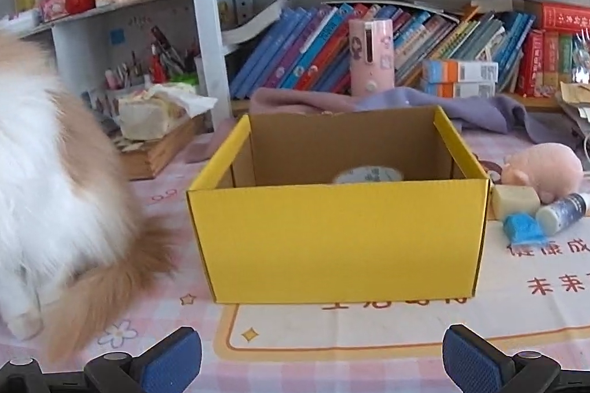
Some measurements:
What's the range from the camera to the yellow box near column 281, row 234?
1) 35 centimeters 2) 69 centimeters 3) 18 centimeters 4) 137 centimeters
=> 1)
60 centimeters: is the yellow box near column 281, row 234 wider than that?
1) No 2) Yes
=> 1)
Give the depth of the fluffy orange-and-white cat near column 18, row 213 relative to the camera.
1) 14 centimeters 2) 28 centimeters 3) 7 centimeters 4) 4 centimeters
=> 2)
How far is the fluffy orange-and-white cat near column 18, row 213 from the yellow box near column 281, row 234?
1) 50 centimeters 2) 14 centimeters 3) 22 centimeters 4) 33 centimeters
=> 3)
